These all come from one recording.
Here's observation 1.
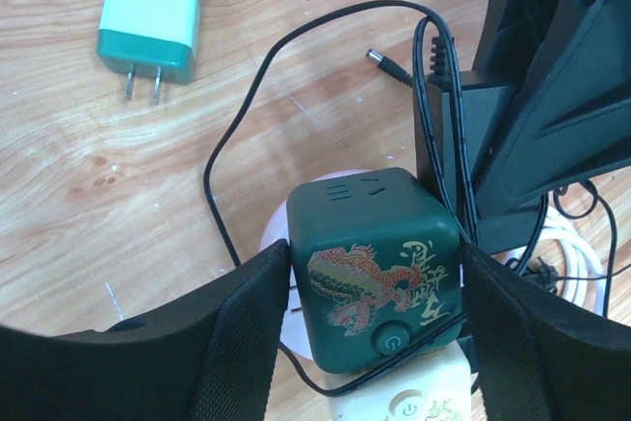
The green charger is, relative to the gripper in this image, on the left.
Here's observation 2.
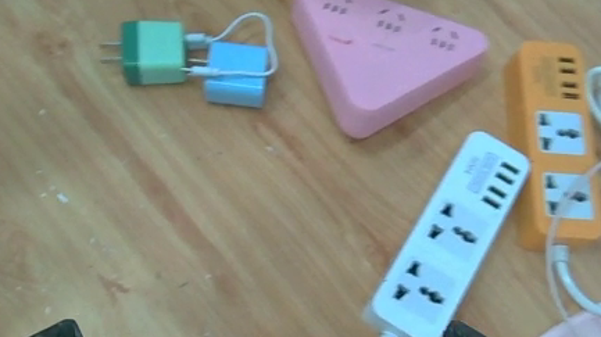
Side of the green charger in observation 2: left.
